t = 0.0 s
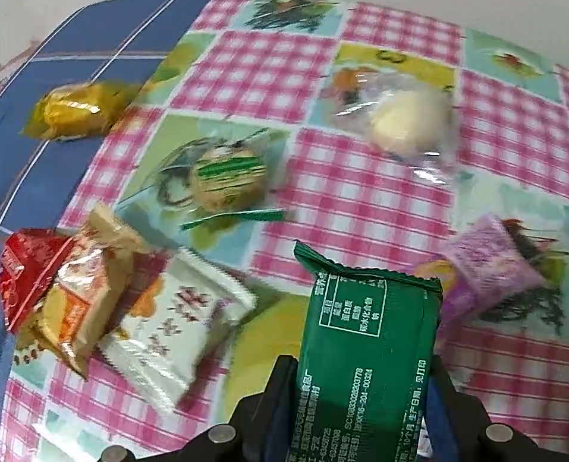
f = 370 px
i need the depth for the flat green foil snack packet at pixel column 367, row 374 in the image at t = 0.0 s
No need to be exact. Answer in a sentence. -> The flat green foil snack packet at pixel column 367, row 374 in the image at t = 0.0 s lies at roughly 10cm from the camera.
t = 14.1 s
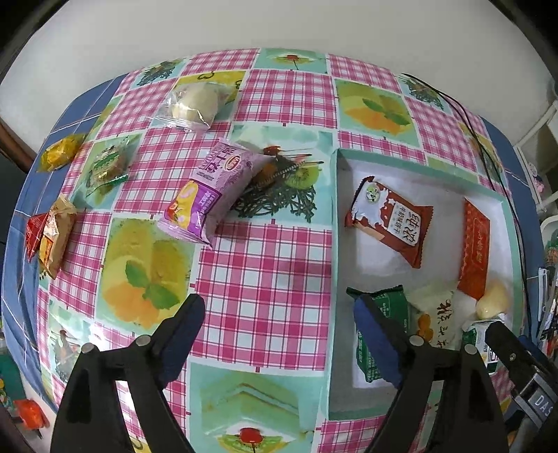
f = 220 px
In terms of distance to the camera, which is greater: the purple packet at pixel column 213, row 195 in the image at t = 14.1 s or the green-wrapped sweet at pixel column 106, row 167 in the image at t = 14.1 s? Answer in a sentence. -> From the camera's viewpoint, the farther of the purple packet at pixel column 213, row 195 in the image at t = 14.1 s and the green-wrapped sweet at pixel column 106, row 167 in the image at t = 14.1 s is the green-wrapped sweet.
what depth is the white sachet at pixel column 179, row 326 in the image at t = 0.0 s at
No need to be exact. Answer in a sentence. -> The distance between the camera and the white sachet at pixel column 179, row 326 in the image at t = 0.0 s comes out to 20cm.
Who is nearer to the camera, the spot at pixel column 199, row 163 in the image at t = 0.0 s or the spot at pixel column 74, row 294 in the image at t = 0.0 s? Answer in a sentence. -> Comparing the spot at pixel column 199, row 163 in the image at t = 0.0 s and the spot at pixel column 74, row 294 in the image at t = 0.0 s, the smaller distance from the camera belongs to the spot at pixel column 74, row 294 in the image at t = 0.0 s.
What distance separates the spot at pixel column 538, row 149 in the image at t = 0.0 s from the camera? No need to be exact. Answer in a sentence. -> The range from the camera to the spot at pixel column 538, row 149 in the image at t = 0.0 s is 26cm.
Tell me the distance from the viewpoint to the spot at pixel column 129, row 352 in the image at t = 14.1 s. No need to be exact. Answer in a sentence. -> The spot at pixel column 129, row 352 in the image at t = 14.1 s appears at a camera distance of 5cm.
